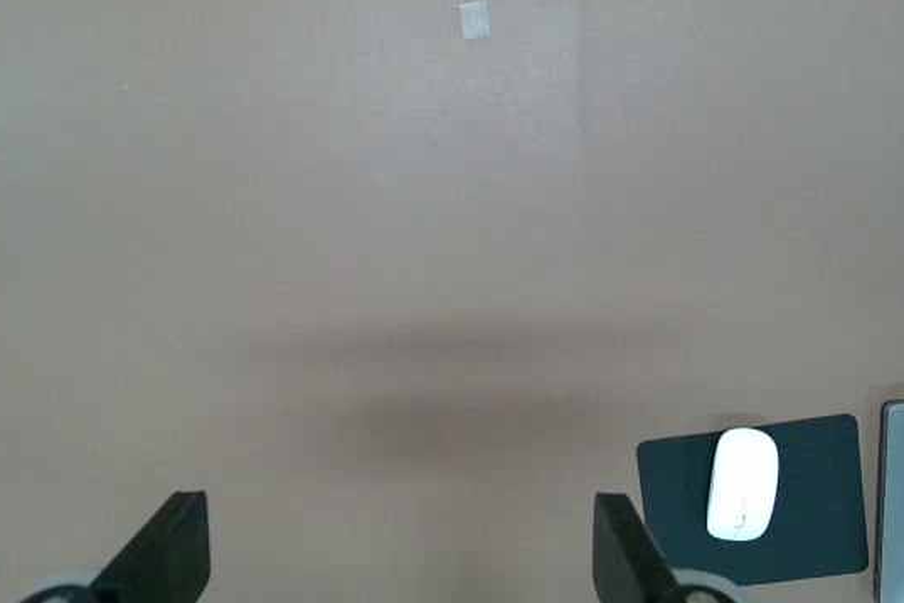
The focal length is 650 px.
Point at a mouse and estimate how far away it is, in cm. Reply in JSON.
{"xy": [741, 484], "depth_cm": 60.7}
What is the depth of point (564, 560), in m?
0.646
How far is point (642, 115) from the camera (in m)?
0.579
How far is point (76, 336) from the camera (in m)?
0.640
